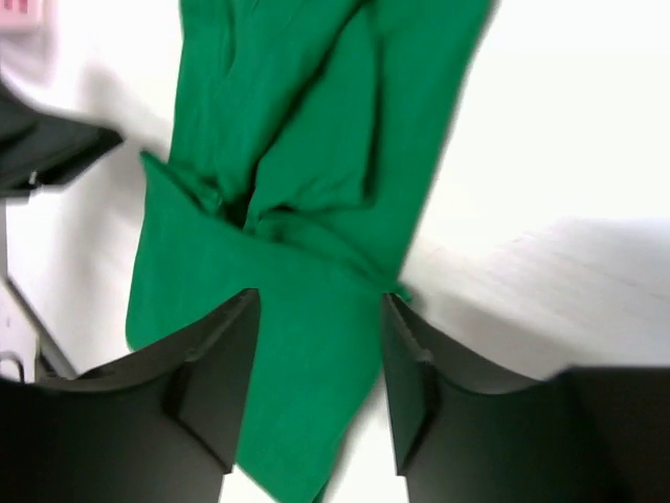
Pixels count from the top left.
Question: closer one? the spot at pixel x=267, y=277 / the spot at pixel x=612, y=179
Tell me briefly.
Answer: It's the spot at pixel x=612, y=179.

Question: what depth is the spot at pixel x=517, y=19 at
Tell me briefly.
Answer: It's roughly 16.2 centimetres from the lens.

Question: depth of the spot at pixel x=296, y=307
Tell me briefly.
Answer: Roughly 25.1 centimetres.

